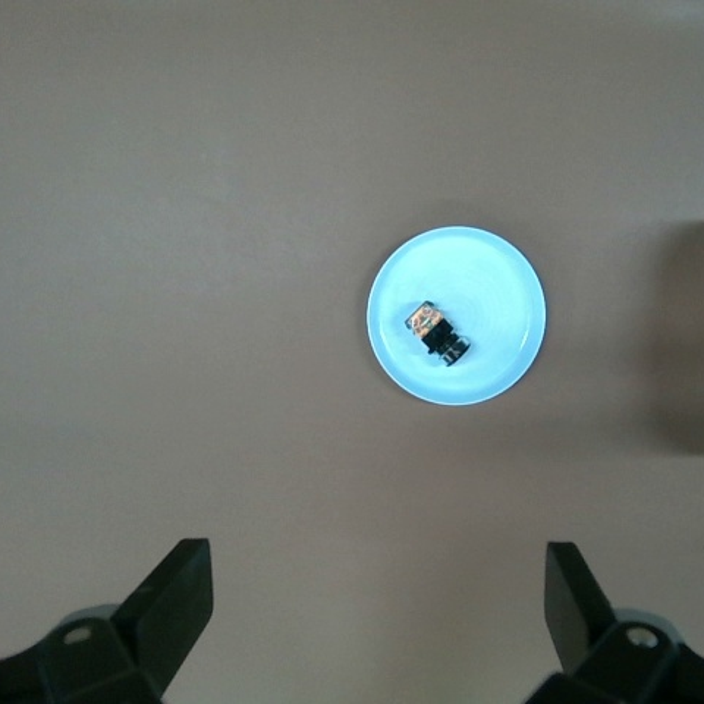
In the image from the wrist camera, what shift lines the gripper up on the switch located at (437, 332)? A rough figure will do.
right: 3 centimetres / up: 5 centimetres
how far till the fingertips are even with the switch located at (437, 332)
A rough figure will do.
about 42 centimetres
